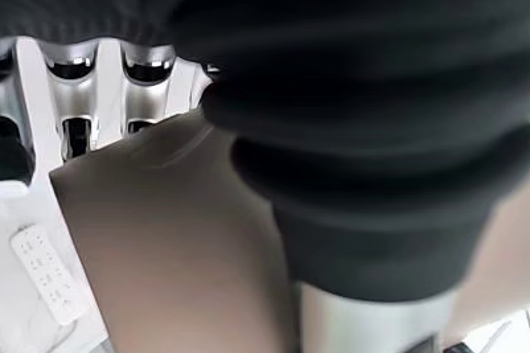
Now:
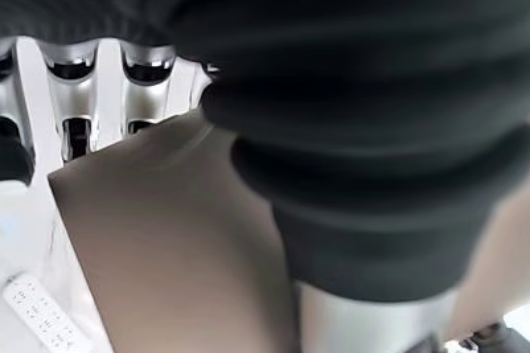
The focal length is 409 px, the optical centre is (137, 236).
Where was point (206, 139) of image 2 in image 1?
on the gripper
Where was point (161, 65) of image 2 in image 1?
on the gripper
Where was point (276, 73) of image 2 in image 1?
on the gripper
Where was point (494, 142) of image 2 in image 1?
on the gripper
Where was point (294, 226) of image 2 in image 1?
on the gripper
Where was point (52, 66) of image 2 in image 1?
on the gripper
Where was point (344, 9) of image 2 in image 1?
on the gripper
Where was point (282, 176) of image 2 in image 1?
on the gripper
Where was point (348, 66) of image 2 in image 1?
on the gripper
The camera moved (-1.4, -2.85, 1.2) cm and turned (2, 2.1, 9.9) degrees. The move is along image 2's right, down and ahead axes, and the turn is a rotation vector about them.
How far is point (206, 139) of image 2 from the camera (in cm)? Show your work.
In image 1: it moves with the camera, so can't triangulate
Estimated depth ≈ 9.4 cm
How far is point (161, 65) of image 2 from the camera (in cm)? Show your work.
In image 1: it moves with the camera, so can't triangulate
Estimated depth ≈ 12.5 cm
